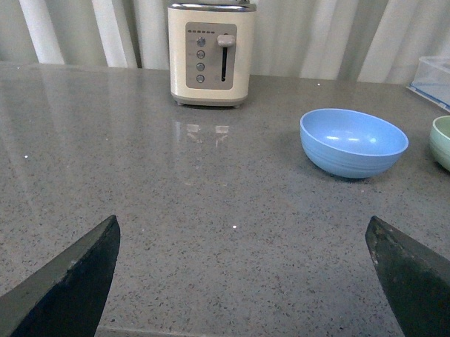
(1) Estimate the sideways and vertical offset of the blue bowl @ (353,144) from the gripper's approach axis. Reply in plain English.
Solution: The gripper should go 8.1 inches right and 5.0 inches down.
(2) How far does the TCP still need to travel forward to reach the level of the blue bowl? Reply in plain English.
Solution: Around 12.8 inches forward.
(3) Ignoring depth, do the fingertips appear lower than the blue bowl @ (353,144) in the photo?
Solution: Yes.
